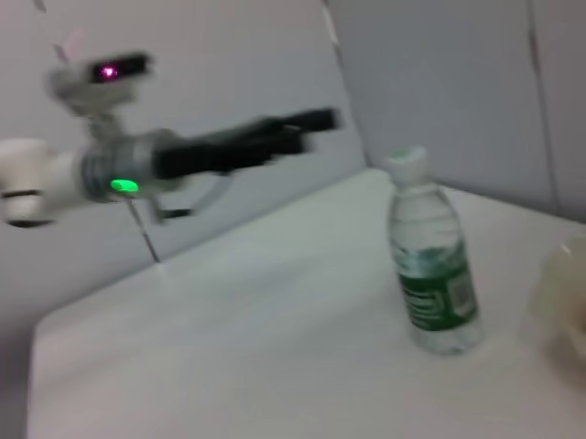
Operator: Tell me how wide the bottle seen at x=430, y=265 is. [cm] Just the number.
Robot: 5.7
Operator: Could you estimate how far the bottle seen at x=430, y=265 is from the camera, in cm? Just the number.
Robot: 43.4
